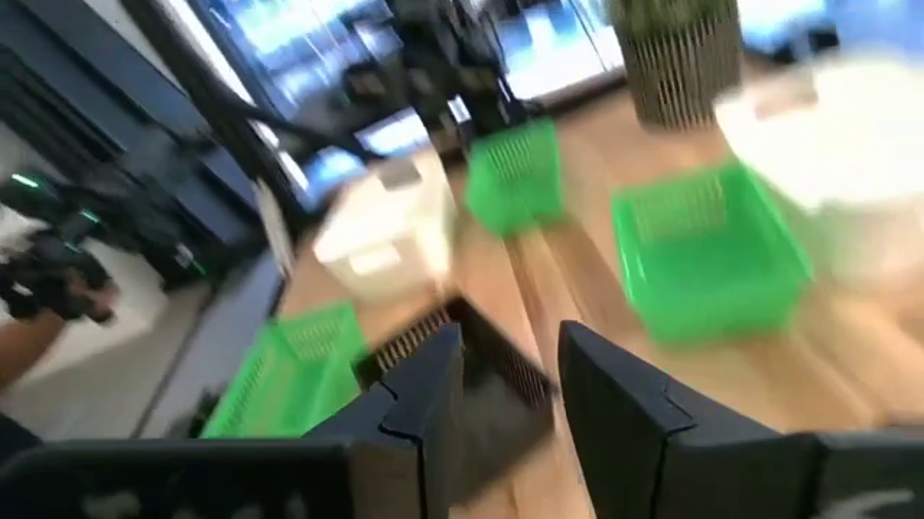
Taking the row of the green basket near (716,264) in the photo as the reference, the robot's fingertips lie below it.
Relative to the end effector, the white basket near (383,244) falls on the left.
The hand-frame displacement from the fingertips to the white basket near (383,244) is 9.6cm left, 9.5cm down and 35.5cm forward.
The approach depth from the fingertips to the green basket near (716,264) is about 26.6cm.
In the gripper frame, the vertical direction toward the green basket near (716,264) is down.
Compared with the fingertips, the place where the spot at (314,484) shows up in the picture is lower.
